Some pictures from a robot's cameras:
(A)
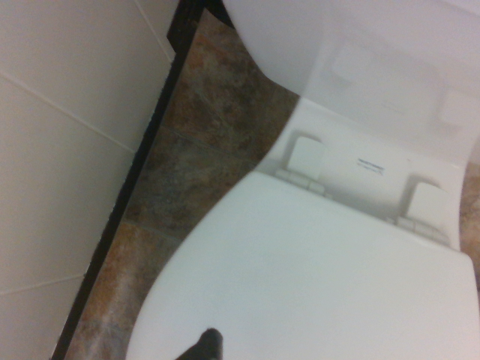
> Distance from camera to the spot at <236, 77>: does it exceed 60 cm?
Yes.
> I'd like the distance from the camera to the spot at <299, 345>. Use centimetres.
47.0 cm, roughly.
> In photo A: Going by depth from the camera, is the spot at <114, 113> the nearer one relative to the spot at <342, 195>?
No.
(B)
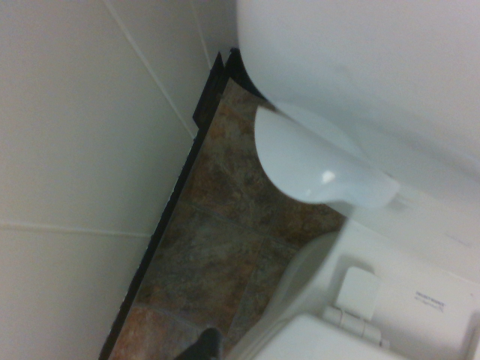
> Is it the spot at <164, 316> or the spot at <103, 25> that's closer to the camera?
I'd say the spot at <103, 25>.
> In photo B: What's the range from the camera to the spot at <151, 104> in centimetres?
I'd estimate 53.3 cm.
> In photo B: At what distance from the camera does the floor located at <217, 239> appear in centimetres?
88.1 cm or so.
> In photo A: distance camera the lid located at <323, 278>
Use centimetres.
Around 48.4 cm.
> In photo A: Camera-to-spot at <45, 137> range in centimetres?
I'd estimate 53.1 cm.
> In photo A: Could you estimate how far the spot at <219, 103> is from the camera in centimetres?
95.5 cm or so.
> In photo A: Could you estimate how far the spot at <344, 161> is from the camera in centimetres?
That's 54.5 cm.
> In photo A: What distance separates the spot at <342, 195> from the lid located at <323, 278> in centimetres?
I'd say 10.6 cm.
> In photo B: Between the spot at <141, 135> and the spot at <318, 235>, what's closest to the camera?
It's the spot at <141, 135>.
